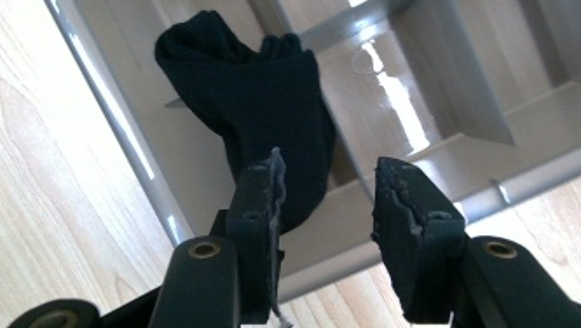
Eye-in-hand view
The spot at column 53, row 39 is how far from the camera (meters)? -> About 0.203 m
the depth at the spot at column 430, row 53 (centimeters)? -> About 18.7 cm
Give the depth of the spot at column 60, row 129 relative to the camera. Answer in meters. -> About 0.208 m
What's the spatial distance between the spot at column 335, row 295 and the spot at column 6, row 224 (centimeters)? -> About 19.1 cm
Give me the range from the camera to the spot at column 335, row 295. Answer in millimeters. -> About 208 mm
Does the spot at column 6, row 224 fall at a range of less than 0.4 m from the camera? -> Yes
